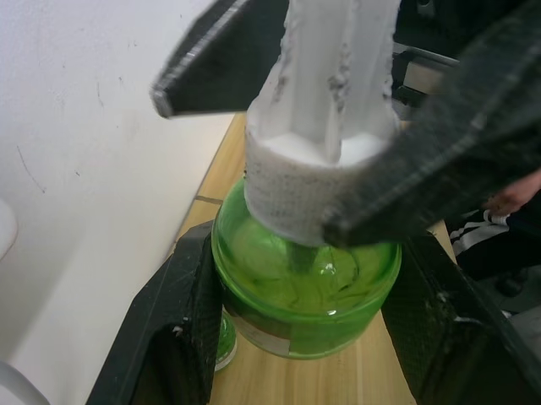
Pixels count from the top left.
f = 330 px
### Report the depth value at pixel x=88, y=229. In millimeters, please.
Approximately 224 mm.

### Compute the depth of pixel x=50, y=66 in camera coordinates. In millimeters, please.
Approximately 188 mm.

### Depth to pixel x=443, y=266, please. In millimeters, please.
Approximately 66 mm.

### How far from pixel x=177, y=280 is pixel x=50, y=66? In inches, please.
Approximately 7.4 in.

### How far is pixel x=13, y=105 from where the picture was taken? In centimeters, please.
Approximately 16.6 cm.

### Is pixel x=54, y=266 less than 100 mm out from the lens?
No.

